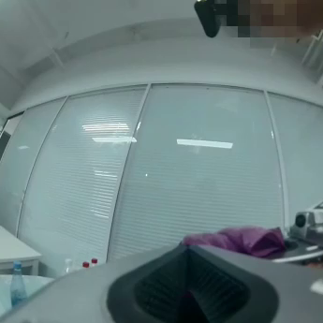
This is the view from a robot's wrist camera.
<question>Say which is more distant from the camera: the spot at (103,187) or the spot at (228,95).</question>
<answer>the spot at (228,95)</answer>
<question>Can you tell if the spot at (124,51) is more than 0.9 m away from the camera? (yes/no)</question>
<answer>yes</answer>
<question>please estimate depth for the spot at (270,70)
(Unit: m) Round it.</question>
<answer>about 1.20 m</answer>
<question>What distance separates the spot at (110,202) from the camera? (Unit: m) Round it.</question>
<answer>about 0.94 m</answer>
<question>From where this photo was taken, how far away is the spot at (249,131)? (Unit: m) Round it.</question>
<answer>about 0.96 m</answer>
<question>In the actual world, the spot at (110,202) is how far from the spot at (103,187)? (Unit: m) Round it.</question>
<answer>about 0.13 m</answer>
<question>depth from camera for the spot at (58,191)
(Unit: m) Round it.</question>
<answer>about 1.08 m</answer>
<question>Say how far the spot at (270,70) is from the spot at (228,95). (Unit: m) Round it.</question>
<answer>about 0.75 m</answer>
